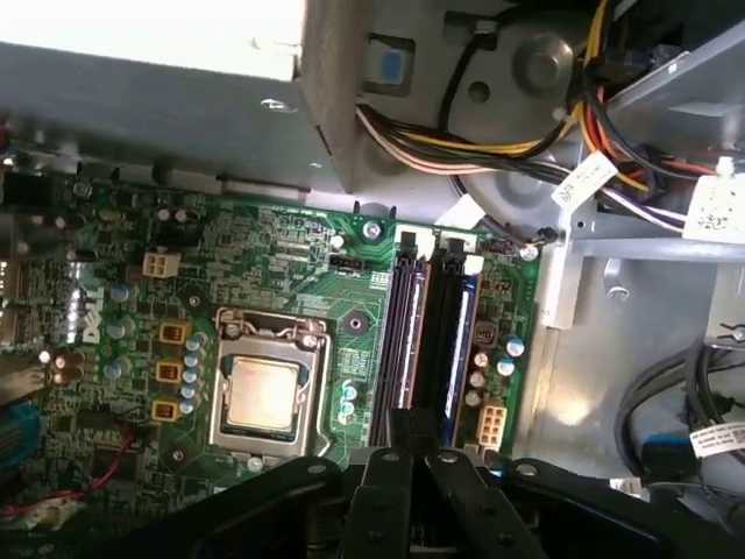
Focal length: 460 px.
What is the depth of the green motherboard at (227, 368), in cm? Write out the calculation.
Actual size ≈ 22.6 cm
Edges: (40, 365), (522, 374)
Apparent size = √((522 - 40)² + (374 - 365)²) = 482 px
Distance = focal length · actual size / apparent size = 460 · 22.6 / 482 = 21.6 cm
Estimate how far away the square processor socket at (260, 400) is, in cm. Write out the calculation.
Actual size ≈ 3.3 cm
Edges: (257, 428), (265, 359)
Apparent size = √((265 - 257)² + (428 - 359)²) = 69 px
Distance = focal length · actual size / apparent size = 460 · 3.3 / 69 = 22.0 cm
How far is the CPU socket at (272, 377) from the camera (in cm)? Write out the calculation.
Actual size ≈ 6.7 cm
Edges: (268, 456), (276, 314)
Apparent size = √((276 - 268)² + (456 - 314)²) = 142 px
Distance = focal length · actual size / apparent size = 460 · 6.7 / 142 = 21.7 cm
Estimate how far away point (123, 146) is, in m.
0.16
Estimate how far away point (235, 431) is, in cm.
21.4
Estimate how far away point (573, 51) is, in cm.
21.3
